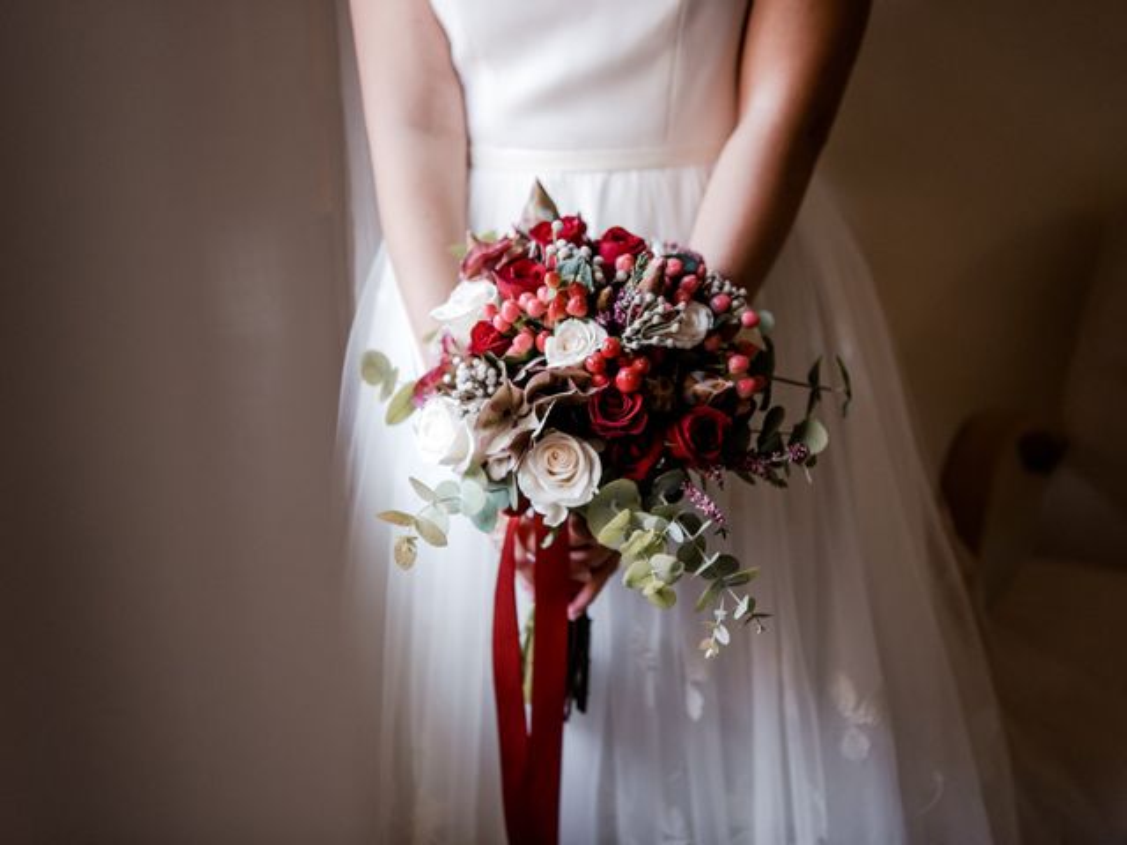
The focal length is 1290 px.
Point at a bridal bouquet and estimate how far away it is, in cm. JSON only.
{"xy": [603, 404], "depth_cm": 101.2}
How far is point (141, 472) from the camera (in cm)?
117.3
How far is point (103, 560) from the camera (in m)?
1.157
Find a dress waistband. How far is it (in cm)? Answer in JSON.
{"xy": [589, 159], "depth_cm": 124.6}
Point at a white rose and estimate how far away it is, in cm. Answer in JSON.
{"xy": [559, 476], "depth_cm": 99.3}
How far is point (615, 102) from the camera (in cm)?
122.7
